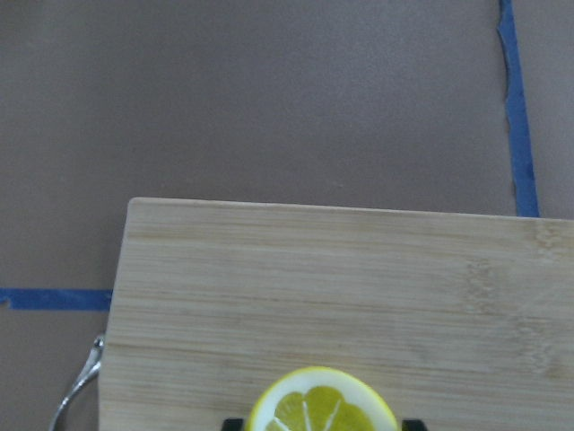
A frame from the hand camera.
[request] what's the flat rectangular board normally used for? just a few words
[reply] cutting food on
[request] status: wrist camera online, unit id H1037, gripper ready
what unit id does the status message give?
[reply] the unit id is H1037.
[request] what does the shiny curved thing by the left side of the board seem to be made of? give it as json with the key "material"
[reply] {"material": "metal"}
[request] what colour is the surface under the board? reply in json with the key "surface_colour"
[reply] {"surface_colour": "grey"}
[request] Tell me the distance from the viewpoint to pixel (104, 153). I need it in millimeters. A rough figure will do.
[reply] 217
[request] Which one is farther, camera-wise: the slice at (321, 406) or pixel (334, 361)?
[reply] pixel (334, 361)
